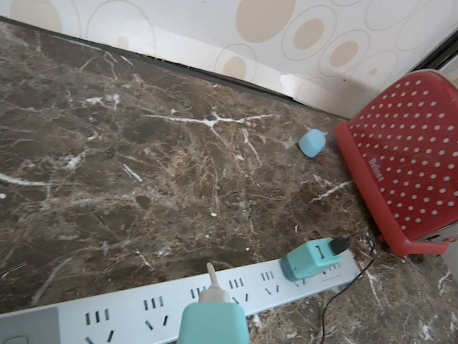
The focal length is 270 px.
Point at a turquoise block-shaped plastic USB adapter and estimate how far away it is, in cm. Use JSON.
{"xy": [315, 255], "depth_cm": 26.2}
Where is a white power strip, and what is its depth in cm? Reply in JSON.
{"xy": [109, 326], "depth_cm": 19.4}
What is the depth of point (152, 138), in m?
0.341
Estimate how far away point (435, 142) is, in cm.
41.8
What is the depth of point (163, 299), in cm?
22.2
